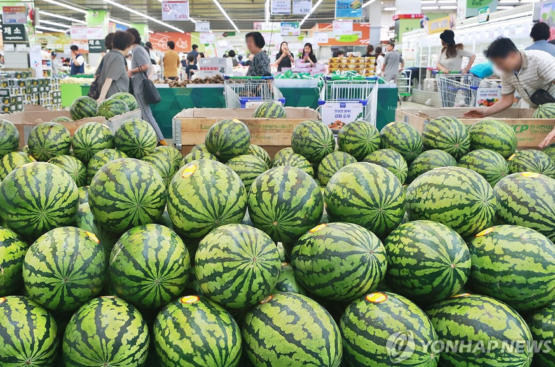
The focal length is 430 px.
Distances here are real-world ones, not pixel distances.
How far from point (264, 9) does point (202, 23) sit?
27.5 feet

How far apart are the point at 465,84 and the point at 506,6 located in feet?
74.2

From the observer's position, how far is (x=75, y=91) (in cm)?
1357

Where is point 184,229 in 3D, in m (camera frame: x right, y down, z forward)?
(-0.33, 0.16, 1.53)

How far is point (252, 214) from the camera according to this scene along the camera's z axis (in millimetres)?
1602

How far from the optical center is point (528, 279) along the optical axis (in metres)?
1.35

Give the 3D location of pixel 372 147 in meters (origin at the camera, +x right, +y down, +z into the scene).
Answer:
(0.52, -0.20, 2.38)

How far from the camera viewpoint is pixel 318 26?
30.2 m

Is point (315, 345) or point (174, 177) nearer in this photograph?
point (315, 345)

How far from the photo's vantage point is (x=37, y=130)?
2.40 m

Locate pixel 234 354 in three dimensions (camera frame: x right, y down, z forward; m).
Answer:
(-0.12, 0.49, 1.25)

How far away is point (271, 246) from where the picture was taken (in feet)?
4.52

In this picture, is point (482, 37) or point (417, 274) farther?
point (482, 37)

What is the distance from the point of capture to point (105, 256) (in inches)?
59.0

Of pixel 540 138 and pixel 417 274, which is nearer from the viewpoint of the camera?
pixel 417 274

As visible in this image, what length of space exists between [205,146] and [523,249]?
168 centimetres

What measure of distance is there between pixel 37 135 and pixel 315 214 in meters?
1.71

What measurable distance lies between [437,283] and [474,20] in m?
15.8

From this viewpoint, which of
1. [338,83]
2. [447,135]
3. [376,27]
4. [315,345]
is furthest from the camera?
[376,27]

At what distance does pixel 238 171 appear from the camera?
2094mm

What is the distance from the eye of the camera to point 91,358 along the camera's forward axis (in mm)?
1208

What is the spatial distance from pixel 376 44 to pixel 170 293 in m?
22.5

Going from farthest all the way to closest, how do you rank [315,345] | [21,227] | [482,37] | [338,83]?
[482,37]
[338,83]
[21,227]
[315,345]
